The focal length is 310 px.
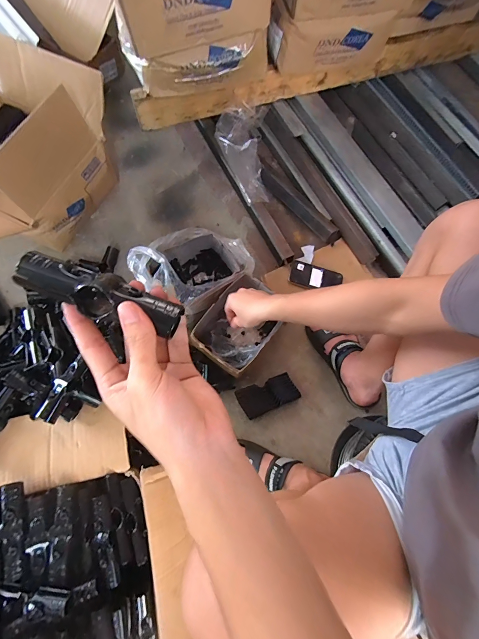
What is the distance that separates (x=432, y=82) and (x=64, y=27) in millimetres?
1209

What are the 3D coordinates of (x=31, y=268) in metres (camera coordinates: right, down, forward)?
(-0.165, -0.041, 0.244)

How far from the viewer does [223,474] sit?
0.218 metres

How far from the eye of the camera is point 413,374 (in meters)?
0.528

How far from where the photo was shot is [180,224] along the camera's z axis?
2.878 feet

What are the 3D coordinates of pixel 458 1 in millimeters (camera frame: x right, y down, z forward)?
(597, -864, 837)

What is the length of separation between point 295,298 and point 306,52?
2.478ft

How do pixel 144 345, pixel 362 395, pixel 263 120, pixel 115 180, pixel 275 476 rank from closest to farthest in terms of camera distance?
pixel 144 345, pixel 275 476, pixel 362 395, pixel 115 180, pixel 263 120

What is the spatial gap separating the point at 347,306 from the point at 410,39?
103.0 cm

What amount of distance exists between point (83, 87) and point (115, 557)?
37.41 inches

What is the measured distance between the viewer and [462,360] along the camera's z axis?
46.1cm

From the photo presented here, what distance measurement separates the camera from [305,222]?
88.9 cm

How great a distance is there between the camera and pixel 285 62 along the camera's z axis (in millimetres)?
873

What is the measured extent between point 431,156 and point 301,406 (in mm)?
871

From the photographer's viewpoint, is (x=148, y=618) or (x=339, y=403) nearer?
(x=148, y=618)

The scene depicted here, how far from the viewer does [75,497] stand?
0.508 m

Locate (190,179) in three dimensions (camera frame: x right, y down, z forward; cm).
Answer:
(-14.8, -42.7, 93.9)

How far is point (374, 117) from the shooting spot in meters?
1.009

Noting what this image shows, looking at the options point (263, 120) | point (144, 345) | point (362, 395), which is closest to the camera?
point (144, 345)

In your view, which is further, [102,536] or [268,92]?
[268,92]

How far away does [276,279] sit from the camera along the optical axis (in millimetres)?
817

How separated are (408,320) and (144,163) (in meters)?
0.894
